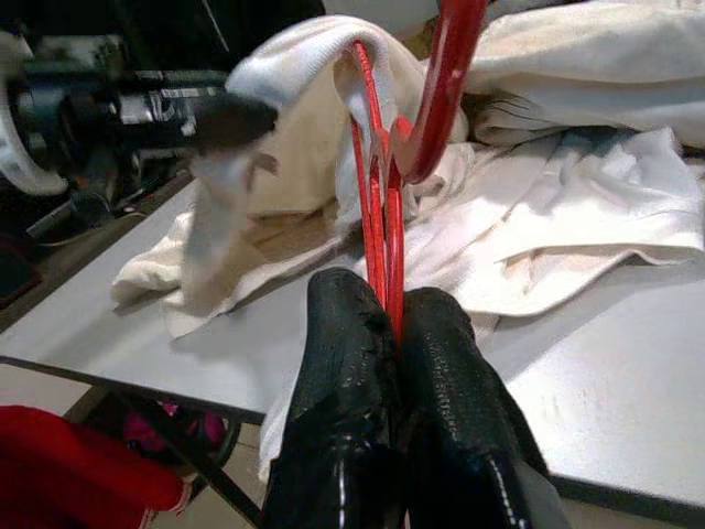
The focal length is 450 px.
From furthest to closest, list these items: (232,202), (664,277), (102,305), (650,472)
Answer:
1. (102,305)
2. (232,202)
3. (664,277)
4. (650,472)

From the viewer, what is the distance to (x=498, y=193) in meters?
0.28

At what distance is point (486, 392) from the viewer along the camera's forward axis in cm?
6.2

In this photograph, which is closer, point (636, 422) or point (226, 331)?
point (636, 422)

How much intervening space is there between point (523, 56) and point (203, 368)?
28.0 cm

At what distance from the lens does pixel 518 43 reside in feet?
0.91

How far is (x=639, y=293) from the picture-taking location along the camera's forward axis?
8.18 inches

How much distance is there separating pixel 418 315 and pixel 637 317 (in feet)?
0.55

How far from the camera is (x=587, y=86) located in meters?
0.25

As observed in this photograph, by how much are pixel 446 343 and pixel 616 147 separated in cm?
24.9

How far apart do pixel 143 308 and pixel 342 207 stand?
0.25 meters

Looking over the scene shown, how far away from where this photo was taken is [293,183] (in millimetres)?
331

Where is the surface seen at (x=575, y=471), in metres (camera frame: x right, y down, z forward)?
(0.083, 0.076, 0.162)

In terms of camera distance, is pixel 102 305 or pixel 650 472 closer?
pixel 650 472

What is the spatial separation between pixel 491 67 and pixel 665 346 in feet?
0.60

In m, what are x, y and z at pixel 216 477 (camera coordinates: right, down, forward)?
(-0.236, 0.381, 0.785)

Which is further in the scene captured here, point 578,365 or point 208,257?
point 208,257

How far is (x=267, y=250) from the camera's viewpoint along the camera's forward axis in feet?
1.19

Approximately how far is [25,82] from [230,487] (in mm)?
784

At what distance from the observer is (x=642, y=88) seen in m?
0.23

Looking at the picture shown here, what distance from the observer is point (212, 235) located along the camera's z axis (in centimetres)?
33.0

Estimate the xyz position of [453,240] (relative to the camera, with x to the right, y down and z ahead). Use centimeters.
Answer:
(5.8, -1.2, 25.0)

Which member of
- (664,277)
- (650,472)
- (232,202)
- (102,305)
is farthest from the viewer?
(102,305)
